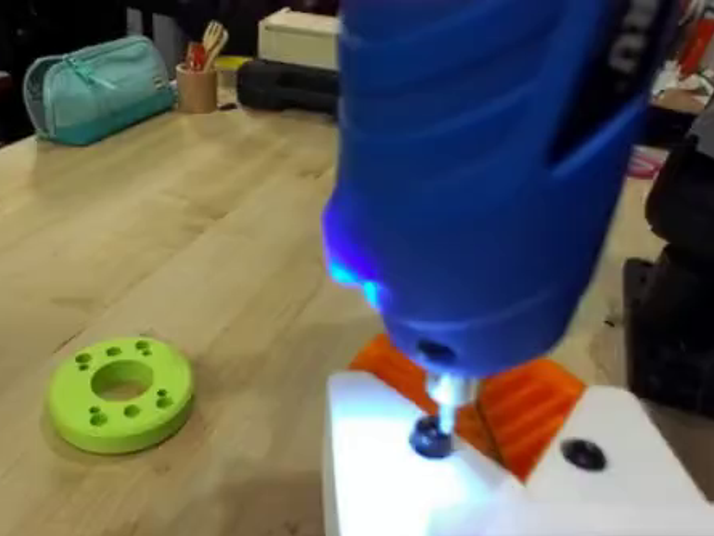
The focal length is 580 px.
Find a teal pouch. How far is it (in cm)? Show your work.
Position in the image: (98, 84)
Opposite edges: (86, 47), (108, 135)
Span in pixels = √((108 - 86)² + (135 - 47)²) = 91 px
Real span ≈ 10.9 cm
Depth = focal length × real span / span in pixels = 580 × 10.9 / 91 = 69.5 cm
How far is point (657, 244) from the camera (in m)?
0.61
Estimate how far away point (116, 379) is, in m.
0.38
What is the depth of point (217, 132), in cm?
78.5
